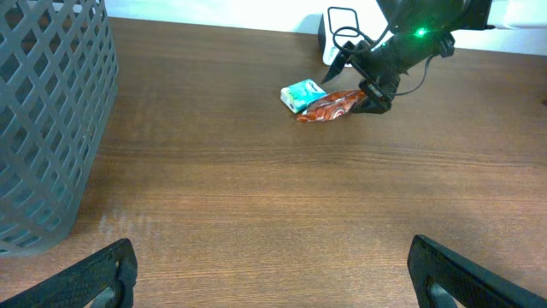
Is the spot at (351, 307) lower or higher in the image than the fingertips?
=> lower
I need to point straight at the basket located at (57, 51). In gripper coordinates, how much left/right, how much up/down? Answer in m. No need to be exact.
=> left by 0.22 m, up by 0.04 m
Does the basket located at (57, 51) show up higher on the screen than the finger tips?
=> yes
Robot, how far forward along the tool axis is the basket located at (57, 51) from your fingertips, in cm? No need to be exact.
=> ~22 cm
